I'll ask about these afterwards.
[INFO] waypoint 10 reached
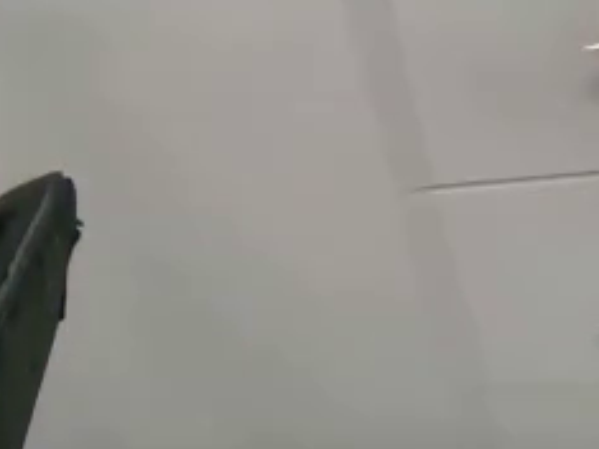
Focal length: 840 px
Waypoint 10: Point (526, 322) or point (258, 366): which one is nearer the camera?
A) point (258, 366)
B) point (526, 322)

B)

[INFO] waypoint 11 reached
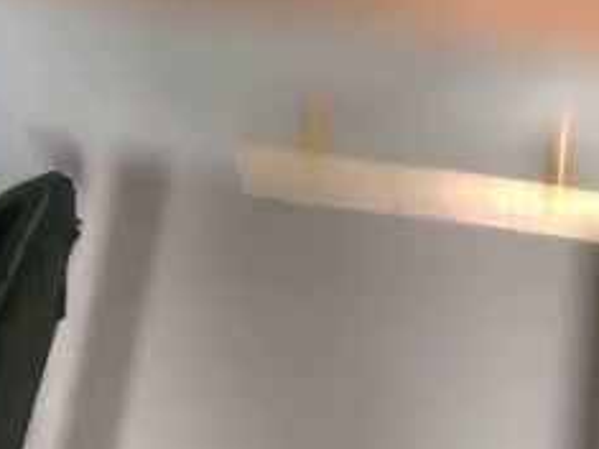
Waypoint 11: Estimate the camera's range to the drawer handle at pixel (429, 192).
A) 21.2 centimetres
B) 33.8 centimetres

B)

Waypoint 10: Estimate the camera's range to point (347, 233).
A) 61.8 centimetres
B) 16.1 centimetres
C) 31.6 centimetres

A)

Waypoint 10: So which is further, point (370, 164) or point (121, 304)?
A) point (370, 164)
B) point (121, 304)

B)

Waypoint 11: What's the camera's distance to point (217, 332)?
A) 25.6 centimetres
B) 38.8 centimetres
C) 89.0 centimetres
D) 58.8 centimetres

D)

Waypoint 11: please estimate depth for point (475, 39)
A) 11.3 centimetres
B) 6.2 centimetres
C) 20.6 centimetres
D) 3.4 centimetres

C)

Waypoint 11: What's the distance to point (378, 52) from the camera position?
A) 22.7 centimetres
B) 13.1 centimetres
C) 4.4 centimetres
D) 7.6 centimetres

A)

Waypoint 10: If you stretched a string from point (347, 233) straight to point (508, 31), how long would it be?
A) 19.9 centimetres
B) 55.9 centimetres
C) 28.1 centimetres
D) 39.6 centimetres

A)

